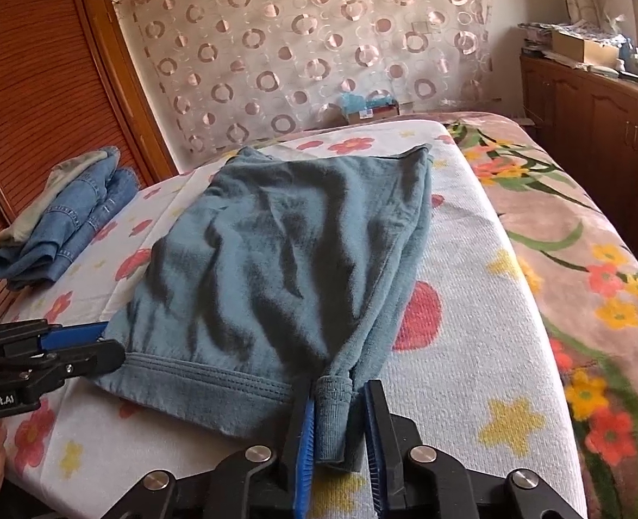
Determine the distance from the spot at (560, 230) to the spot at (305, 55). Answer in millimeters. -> The distance is about 1897 millimeters.
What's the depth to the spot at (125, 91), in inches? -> 71.5 inches or so.
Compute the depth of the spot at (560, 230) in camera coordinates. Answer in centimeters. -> It's about 60.6 centimeters away.
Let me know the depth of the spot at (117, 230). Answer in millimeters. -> Depth: 462 millimeters.
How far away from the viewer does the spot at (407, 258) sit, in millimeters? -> I'd say 219 millimeters.
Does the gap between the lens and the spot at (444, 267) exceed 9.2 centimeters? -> yes
